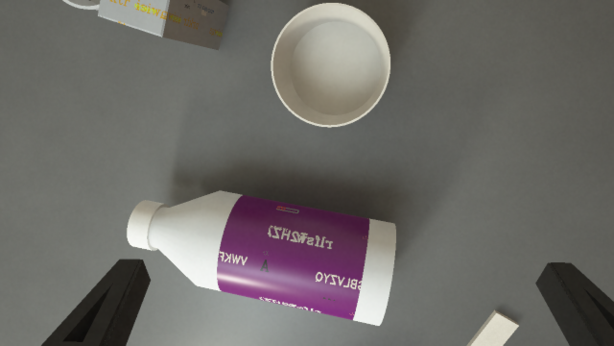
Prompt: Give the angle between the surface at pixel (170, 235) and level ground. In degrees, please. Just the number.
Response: 32

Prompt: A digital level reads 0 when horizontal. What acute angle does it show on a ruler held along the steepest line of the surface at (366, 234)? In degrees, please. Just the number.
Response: 65

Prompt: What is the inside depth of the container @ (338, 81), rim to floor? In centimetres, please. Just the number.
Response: 3.4

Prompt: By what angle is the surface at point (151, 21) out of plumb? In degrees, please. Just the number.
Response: 90

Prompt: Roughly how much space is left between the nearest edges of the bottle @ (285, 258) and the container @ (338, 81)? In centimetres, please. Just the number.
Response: 5.1

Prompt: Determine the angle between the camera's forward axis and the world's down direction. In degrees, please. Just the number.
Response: 15

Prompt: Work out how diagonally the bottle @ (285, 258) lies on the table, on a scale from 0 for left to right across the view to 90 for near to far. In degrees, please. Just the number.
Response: 8

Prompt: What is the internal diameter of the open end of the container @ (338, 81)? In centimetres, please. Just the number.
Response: 6.1

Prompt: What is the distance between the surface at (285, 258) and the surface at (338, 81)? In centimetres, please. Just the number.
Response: 10.9

